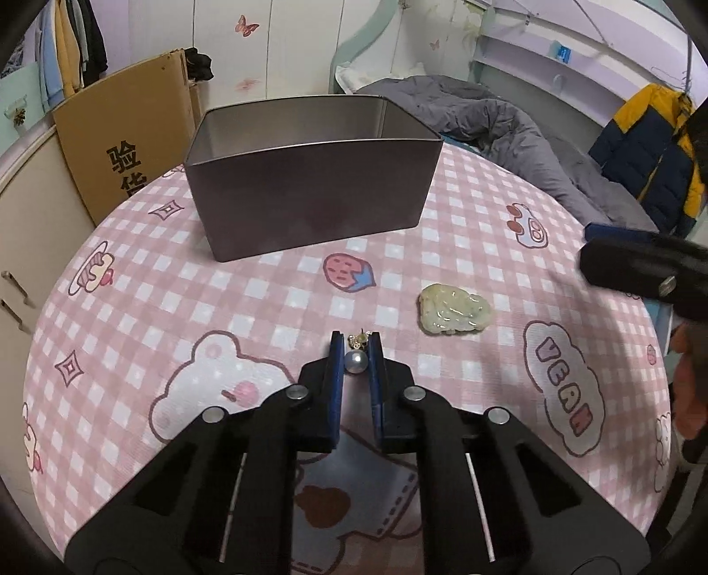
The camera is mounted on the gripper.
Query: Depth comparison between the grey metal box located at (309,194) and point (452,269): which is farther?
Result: Point (452,269)
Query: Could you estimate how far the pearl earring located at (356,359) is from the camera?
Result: 11.8 centimetres
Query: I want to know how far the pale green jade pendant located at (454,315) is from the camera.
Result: 13.8 centimetres
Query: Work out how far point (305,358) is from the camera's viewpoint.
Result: 12.2 centimetres
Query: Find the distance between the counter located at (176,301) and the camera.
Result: 13.1 centimetres
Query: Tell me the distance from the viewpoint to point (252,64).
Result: 103.5 centimetres
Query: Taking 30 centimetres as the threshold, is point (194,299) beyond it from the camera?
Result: No
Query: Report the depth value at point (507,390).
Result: 11.8 centimetres
